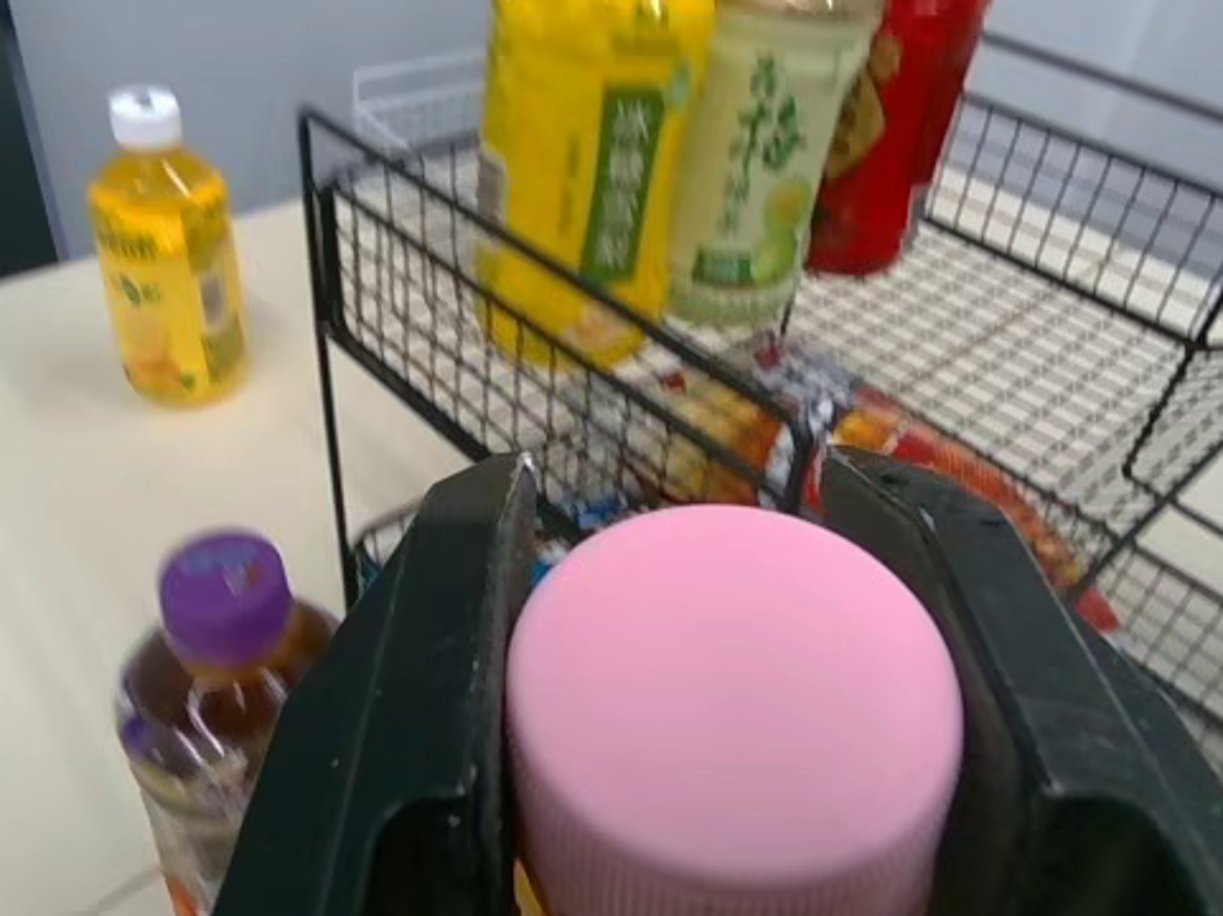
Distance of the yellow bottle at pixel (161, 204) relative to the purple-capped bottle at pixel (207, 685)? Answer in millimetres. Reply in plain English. approx 274 millimeters
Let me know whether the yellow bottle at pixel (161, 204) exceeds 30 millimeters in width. Yes
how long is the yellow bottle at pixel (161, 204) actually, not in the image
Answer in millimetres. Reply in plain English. Maybe 153 millimeters.
